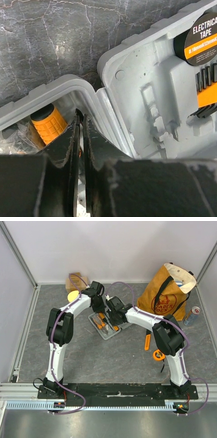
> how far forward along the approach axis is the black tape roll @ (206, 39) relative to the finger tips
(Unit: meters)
0.060 meters
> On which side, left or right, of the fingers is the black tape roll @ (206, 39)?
right
